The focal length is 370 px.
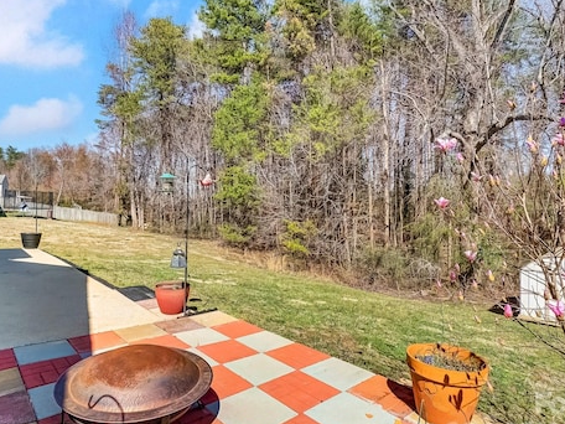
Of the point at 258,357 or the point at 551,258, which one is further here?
the point at 258,357

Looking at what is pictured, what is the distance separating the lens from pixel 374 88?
9.82 meters

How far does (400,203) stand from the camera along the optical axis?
34.1 feet

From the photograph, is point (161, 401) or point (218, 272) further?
point (218, 272)

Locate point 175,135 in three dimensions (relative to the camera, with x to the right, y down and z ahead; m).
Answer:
(-5.35, -3.79, 18.10)

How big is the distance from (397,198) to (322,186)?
6.84 feet

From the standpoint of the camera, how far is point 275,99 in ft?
39.8

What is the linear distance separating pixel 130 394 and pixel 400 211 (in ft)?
31.1

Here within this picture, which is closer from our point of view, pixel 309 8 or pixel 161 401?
pixel 161 401

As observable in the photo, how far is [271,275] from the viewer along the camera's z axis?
925cm

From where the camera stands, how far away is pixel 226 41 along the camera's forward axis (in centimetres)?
1365

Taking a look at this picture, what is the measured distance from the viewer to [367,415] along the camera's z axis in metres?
2.57

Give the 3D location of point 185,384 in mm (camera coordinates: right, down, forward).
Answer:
(-489, 861, 1855)

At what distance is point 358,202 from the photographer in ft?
34.9

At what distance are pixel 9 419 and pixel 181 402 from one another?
4.70ft

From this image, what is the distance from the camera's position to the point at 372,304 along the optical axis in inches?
268

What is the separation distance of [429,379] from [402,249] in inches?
299

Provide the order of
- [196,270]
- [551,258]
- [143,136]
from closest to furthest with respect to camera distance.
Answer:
[551,258] < [196,270] < [143,136]

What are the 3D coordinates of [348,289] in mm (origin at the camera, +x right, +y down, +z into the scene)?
(1468, 1729, 8438)

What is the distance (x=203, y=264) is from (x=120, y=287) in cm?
358

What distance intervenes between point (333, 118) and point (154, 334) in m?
7.70

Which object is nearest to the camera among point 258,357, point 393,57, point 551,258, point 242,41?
point 551,258

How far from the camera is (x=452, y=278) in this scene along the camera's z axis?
8.46 feet
